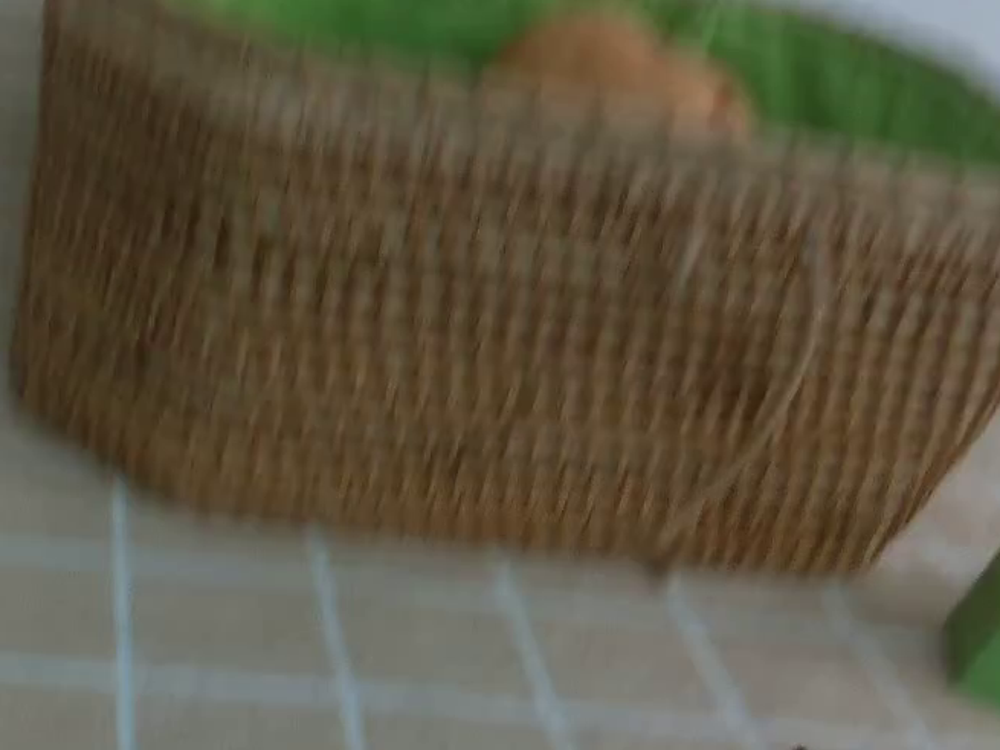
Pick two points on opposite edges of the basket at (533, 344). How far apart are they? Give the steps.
Physical span ≈ 24.0 cm
Opposite edges: (29, 205), (991, 415)
Span in pixels = √((991 − 29)² + (415 − 205)²) = 985 px
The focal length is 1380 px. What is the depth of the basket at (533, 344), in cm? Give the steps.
Distance = focal length × physical span ÷ span in pixels = 1380 × 24.0 ÷ 985 = 33.6 cm
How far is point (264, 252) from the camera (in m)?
0.288
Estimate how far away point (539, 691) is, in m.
0.293
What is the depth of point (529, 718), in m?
0.286
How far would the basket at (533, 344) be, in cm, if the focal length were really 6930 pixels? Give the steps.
Distance = focal length × physical span ÷ span in pixels = 6930 × 24.0 ÷ 985 = 168.9 cm
